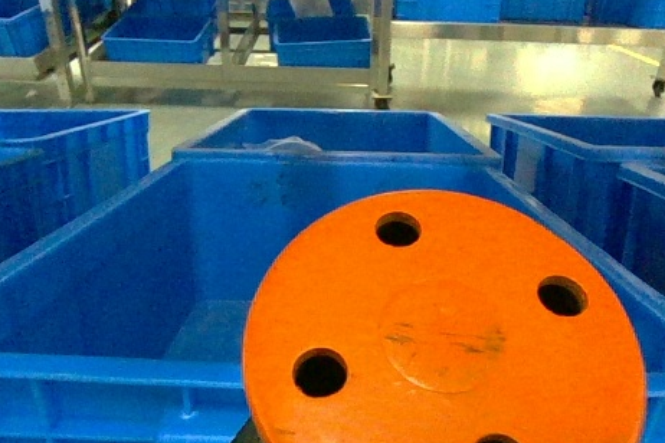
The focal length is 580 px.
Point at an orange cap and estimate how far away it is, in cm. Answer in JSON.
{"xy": [442, 361], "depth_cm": 6.1}
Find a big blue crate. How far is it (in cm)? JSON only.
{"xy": [68, 384], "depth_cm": 20.1}
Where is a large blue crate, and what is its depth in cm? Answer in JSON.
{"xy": [563, 157], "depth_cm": 68.8}
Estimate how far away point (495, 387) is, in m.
0.060
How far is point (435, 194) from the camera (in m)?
0.072
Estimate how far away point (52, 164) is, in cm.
68.8
